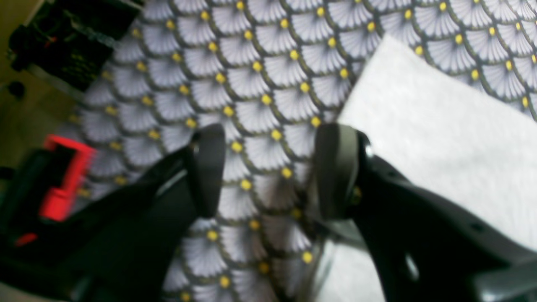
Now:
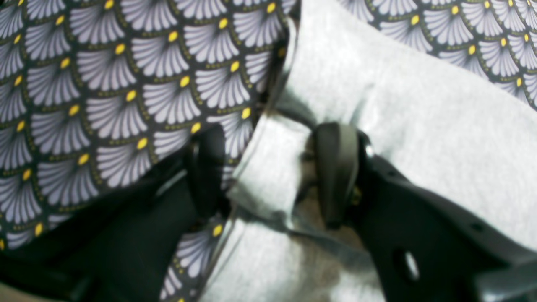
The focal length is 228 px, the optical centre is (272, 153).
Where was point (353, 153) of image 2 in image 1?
on the gripper
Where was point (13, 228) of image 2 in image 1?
hidden
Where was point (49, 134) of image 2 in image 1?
hidden
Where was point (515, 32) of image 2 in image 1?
out of view
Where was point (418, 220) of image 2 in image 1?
on the gripper
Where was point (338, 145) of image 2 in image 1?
on the gripper
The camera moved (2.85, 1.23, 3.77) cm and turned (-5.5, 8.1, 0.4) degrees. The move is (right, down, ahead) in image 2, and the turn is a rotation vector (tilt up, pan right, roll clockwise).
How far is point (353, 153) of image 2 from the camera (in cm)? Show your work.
Match in image 1: it moves with the camera, so can't triangulate
Depth ≈ 8.5 cm
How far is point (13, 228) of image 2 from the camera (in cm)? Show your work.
Match in image 1: hidden, so can't triangulate
Depth ≈ 10.3 cm
